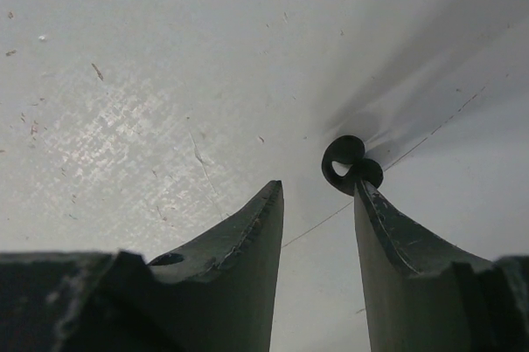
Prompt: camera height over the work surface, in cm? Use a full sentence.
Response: The camera is 13 centimeters above the work surface.

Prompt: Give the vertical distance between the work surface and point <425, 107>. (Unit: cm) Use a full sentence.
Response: Relative to the work surface, the height of point <425, 107> is 0 centimeters.

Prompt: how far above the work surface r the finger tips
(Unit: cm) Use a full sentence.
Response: To bring its tips level with the work surface, the hand must descend 2 centimeters.

